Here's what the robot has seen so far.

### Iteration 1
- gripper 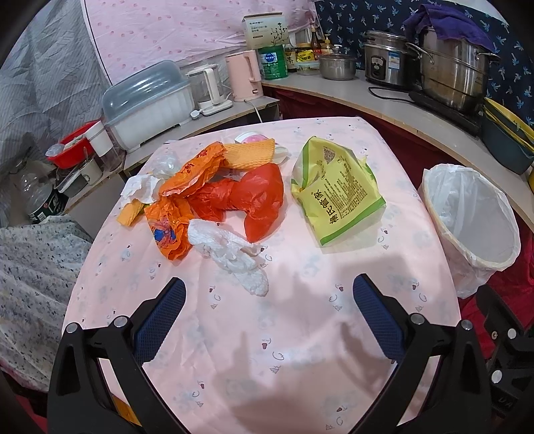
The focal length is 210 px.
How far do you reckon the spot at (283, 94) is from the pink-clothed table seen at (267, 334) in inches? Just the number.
36.5

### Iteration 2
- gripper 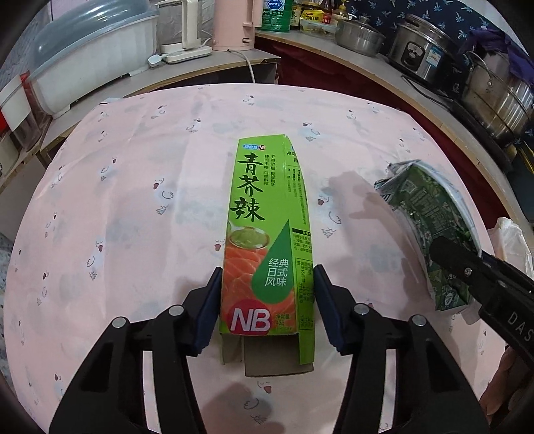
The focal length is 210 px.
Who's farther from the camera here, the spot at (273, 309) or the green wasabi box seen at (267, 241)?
green wasabi box seen at (267, 241)
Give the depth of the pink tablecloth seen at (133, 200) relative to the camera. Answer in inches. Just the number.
6.1
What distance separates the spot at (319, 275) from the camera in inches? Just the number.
4.2
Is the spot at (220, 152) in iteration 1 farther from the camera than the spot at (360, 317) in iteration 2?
yes
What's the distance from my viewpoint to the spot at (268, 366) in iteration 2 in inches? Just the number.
3.4
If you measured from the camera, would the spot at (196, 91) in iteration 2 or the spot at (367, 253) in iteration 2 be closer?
spot at (367, 253) in iteration 2
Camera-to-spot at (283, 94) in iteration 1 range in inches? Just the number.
32.2
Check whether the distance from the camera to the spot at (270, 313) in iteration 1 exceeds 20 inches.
no
